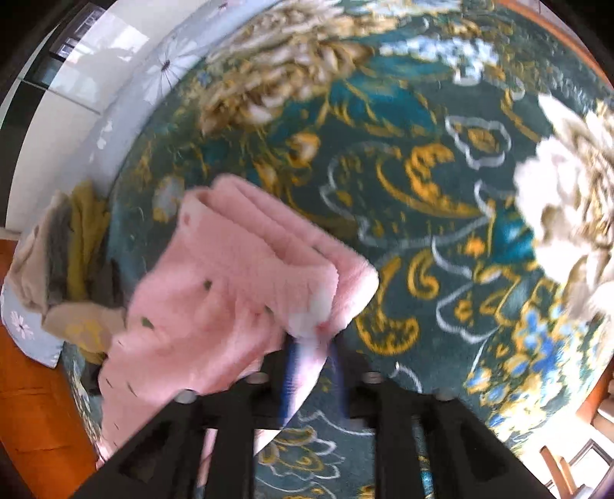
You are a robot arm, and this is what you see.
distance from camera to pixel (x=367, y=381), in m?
0.072 metres

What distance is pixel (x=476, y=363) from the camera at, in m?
0.113 metres

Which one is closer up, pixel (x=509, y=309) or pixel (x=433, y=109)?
pixel (x=509, y=309)

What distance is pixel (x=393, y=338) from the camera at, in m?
0.137 metres

